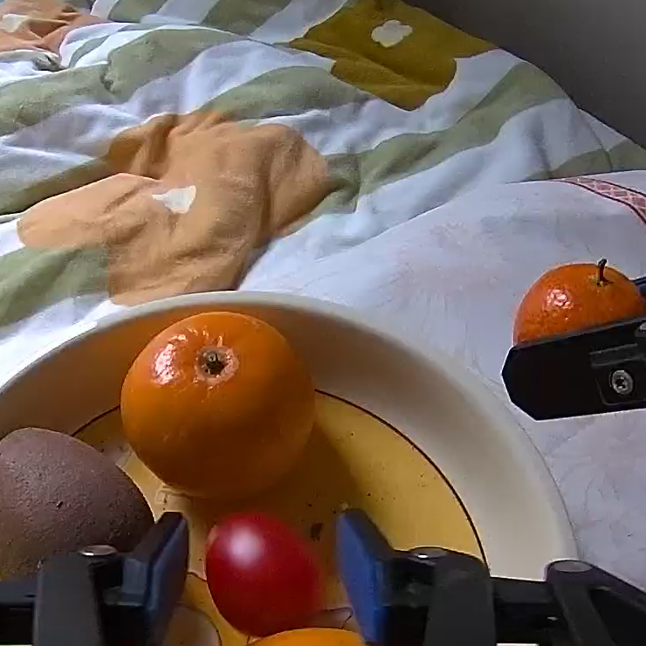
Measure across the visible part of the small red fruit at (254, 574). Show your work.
Physical size ≈ 3.1 cm
Edge pixels: (208, 585), (315, 560)
Apparent size = √((315 − 208)² + (585 − 560)²) = 110 px
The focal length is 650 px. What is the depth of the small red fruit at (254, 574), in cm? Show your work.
Depth = focal length × physical size ÷ apparent size = 650 × 3.1 ÷ 110 = 18.3 cm
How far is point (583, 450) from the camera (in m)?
0.220
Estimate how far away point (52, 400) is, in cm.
21.1
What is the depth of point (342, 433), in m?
0.221
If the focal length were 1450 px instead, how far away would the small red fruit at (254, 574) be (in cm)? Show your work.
Depth = focal length × physical size ÷ apparent size = 1450 × 3.1 ÷ 110 = 40.9 cm
